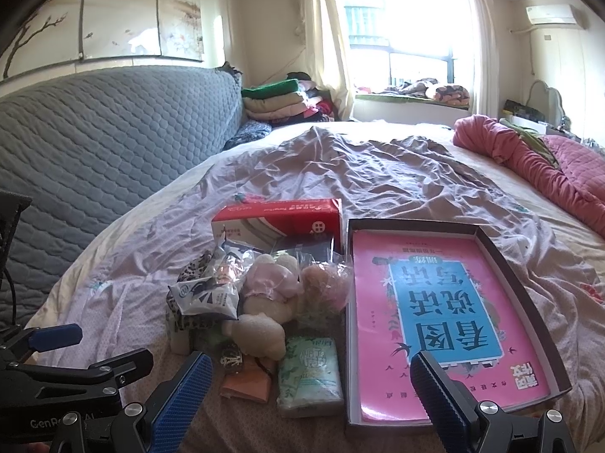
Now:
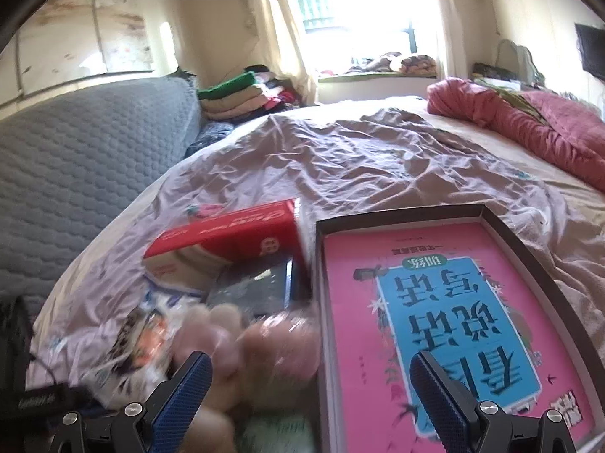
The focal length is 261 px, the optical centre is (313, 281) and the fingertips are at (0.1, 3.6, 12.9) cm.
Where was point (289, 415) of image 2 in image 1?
[321, 336]
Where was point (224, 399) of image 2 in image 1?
[281, 315]
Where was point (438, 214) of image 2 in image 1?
[441, 228]
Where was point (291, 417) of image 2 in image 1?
[322, 338]
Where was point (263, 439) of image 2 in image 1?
[302, 347]
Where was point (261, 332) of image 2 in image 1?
[319, 268]
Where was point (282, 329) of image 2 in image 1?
[331, 269]
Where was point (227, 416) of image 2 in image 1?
[282, 327]
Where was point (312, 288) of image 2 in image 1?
[345, 260]
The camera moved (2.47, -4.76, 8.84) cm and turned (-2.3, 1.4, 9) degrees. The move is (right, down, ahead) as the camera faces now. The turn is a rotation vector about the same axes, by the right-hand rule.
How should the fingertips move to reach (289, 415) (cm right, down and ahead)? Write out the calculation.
In image 1: (321, 336)
Lens distortion: too large to triangulate
Depth by eye ~ 15.4 cm
Right of the camera ~ -1.5 cm
Down from the camera ~ 8.7 cm
From the fingertips = (right, down, depth) - fingertips = (-1.5, 8.7, 15.4) - (0.1, 3.6, 12.9) = (-1.6, 5.1, 2.5) cm
Between the fingers? no
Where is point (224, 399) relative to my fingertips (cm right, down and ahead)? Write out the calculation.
In image 1: (281, 315)
Lens distortion: too large to triangulate
Depth by eye ~ 13.9 cm
Right of the camera ~ -5.4 cm
Down from the camera ~ 7.1 cm
From the fingertips = (right, down, depth) - fingertips = (-5.4, 7.1, 13.9) - (0.1, 3.6, 12.9) = (-5.5, 3.5, 1.0) cm
Between the fingers? no
